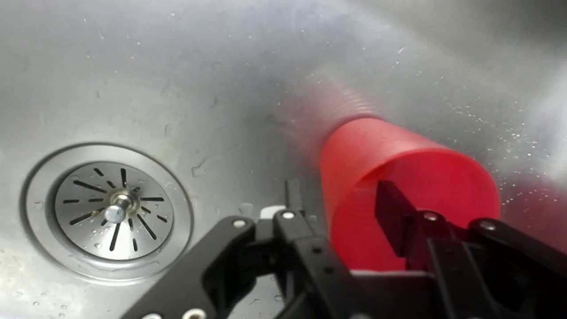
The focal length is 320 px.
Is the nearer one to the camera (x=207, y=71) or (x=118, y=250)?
(x=207, y=71)

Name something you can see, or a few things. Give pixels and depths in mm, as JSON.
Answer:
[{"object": "sink floor", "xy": [212, 67], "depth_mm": 207}, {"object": "drain", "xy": [117, 208], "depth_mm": 244}]

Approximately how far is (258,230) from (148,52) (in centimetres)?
14.1

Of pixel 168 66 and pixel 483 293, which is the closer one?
pixel 483 293

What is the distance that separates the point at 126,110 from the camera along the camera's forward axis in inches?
8.45

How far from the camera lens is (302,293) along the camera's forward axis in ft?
0.295

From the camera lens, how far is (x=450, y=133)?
0.234 meters

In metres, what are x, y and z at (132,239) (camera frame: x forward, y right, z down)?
(0.256, -0.118, 0.062)

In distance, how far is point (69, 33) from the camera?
19.3cm

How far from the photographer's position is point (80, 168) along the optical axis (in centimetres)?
22.9

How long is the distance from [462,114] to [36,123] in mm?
287

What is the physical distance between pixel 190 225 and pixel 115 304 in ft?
0.339

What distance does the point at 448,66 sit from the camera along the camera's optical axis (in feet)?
0.701

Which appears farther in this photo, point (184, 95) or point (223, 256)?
point (184, 95)

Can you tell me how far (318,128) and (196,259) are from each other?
0.150 metres

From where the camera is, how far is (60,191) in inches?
9.24

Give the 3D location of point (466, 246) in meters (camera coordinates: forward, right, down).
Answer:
(0.102, 0.057, 0.027)

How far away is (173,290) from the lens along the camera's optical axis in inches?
3.37
